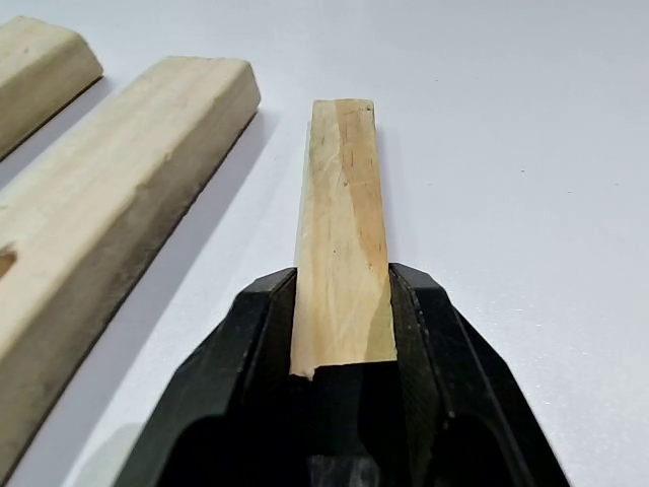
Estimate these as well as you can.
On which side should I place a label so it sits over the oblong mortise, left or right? left
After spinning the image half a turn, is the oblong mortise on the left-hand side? no
